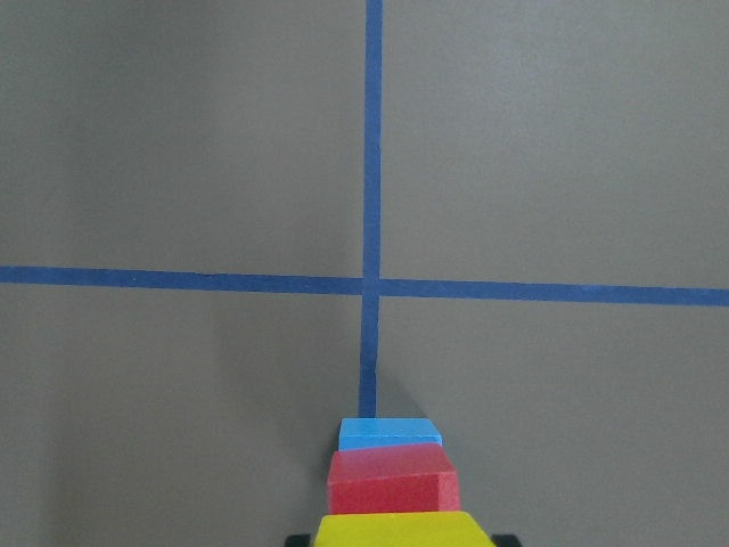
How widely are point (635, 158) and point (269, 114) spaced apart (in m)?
0.216

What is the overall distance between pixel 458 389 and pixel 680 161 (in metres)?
0.186

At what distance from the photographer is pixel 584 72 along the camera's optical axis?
0.313 meters

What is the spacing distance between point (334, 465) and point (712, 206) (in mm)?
259

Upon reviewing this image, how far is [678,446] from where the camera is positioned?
0.295 metres

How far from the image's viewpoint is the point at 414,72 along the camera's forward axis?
314mm

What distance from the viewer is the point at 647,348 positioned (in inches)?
11.80

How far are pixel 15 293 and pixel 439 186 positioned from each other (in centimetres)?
25.3

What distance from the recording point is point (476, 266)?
0.999ft

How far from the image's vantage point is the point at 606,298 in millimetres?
302

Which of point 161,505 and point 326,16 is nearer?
point 161,505

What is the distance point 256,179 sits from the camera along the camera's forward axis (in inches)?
12.18

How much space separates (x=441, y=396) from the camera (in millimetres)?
298

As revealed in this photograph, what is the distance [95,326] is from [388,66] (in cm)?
22.9

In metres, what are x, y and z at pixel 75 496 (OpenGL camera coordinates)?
(-0.162, -0.123, -0.295)

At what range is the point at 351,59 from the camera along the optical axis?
315mm

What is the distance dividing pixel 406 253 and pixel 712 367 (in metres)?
0.185

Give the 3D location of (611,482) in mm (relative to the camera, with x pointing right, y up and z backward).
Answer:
(137, -115, -293)

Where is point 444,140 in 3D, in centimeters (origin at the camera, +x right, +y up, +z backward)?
(4.7, 7.9, -31.1)
